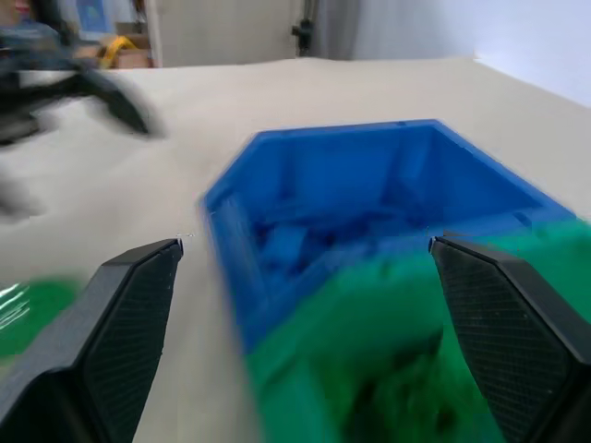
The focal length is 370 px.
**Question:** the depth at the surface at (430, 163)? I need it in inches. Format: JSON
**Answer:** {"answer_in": 10.7}

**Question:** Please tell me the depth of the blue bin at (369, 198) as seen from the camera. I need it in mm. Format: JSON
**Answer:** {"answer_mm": 284}

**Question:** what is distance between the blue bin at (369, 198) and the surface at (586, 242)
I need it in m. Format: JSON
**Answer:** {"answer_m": 0.139}

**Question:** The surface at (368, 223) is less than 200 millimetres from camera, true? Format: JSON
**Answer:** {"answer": false}

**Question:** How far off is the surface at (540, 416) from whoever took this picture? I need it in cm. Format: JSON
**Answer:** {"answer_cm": 6.2}

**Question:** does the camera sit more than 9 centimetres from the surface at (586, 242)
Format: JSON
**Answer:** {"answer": true}

